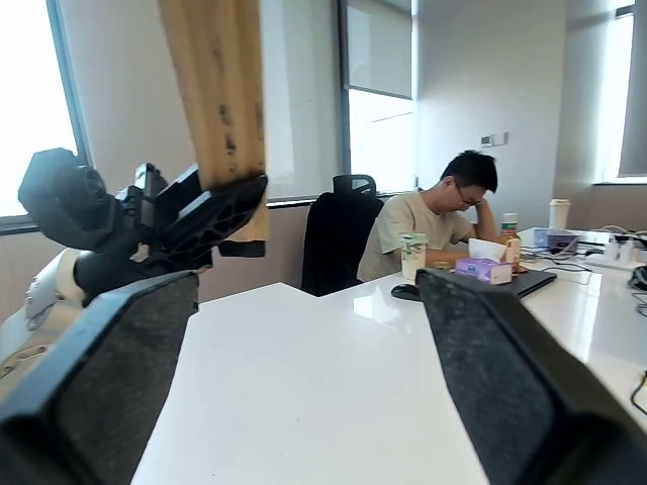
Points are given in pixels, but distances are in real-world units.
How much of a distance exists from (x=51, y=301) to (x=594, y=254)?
5.093 ft

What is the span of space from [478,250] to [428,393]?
0.604 metres

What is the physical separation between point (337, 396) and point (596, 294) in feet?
2.685

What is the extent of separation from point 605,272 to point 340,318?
930 mm

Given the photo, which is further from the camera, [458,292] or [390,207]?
[390,207]

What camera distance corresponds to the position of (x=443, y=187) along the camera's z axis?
1.254 m

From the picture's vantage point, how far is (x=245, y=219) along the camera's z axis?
206 mm

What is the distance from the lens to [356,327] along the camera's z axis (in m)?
0.705

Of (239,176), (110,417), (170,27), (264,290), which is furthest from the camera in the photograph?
(264,290)

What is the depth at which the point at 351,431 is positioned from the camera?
1.376 ft

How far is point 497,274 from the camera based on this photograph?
0.892 metres

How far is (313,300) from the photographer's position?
867mm

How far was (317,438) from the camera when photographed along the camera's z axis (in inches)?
16.21

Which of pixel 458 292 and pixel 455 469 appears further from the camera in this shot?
pixel 455 469

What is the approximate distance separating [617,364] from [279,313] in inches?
26.73

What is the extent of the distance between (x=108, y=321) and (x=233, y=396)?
1.606 feet

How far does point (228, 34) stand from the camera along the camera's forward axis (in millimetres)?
133

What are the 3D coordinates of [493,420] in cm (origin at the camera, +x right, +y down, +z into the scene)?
(3.7, 3.4, 6.4)

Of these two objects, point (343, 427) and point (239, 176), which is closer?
point (239, 176)

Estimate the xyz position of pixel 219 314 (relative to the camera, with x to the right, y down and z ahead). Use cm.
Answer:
(-25.0, 14.2, 79.6)

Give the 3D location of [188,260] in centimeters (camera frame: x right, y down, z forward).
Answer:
(-9.1, 0.0, 21.9)

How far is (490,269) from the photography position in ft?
2.896

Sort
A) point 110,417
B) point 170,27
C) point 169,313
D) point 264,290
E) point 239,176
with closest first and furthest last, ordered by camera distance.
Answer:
point 110,417 < point 169,313 < point 170,27 < point 239,176 < point 264,290
